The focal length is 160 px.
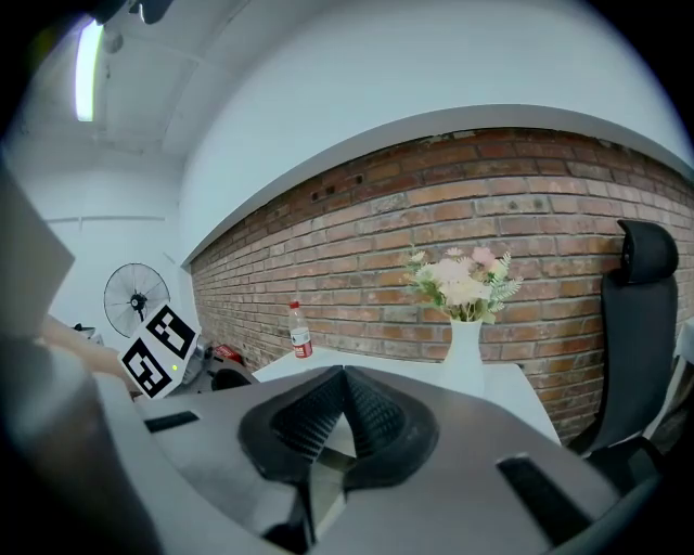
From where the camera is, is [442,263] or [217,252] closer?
[442,263]

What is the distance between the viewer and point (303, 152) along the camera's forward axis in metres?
0.432

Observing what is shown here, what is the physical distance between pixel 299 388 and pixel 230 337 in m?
1.471

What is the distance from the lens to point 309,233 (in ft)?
2.048

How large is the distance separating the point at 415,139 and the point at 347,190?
28.0cm

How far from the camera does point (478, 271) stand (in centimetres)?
24.4

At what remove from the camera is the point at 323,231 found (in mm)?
590

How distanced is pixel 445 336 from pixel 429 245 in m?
0.266

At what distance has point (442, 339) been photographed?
0.425 m

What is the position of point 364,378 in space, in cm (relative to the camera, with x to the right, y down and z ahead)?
(1.0, 5.6, 8.6)

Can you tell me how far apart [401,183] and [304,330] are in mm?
554

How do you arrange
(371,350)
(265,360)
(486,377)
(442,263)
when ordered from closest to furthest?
1. (442,263)
2. (486,377)
3. (371,350)
4. (265,360)

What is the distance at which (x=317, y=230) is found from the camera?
0.604 m

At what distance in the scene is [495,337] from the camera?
1.148ft

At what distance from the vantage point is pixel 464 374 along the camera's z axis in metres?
0.238

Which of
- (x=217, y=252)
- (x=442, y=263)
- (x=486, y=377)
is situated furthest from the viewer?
(x=217, y=252)

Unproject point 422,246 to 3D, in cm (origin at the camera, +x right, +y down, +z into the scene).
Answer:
(21.2, -9.6, 43.5)

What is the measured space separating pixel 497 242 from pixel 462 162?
0.802 ft

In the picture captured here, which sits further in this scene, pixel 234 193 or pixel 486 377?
pixel 234 193

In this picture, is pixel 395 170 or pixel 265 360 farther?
pixel 265 360

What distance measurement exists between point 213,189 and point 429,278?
1.293m

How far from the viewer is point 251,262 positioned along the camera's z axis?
85.3cm

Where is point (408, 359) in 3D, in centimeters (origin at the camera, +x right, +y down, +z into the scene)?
(19.5, 25.3, 47.9)
